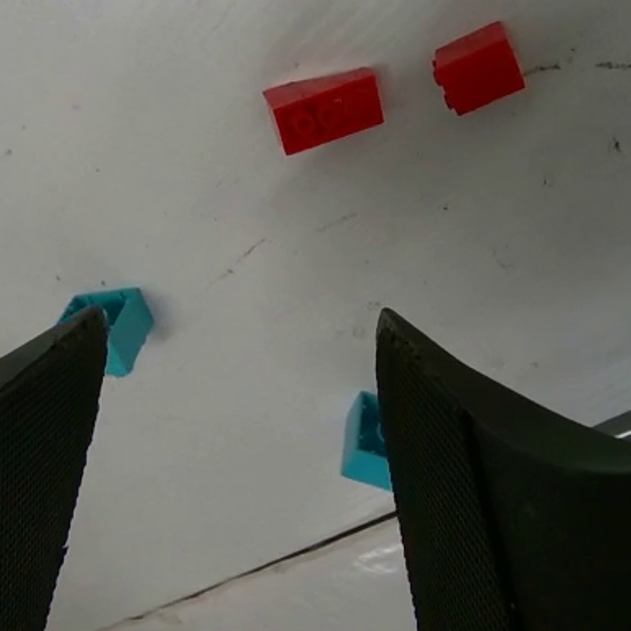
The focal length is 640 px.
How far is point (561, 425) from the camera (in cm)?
8.5
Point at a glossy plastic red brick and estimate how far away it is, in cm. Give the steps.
Pixel: (319, 111)
Endpoints: (276, 123), (377, 89)
Span in pixels = sqrt((377 - 276)^2 + (123 - 89)^2) = 107 px
True span ≈ 3.1 cm
Depth = focal length * true span / span in pixels = 640 * 3.1 / 107 = 18.5 cm
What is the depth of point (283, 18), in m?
0.191
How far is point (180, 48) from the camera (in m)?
0.203
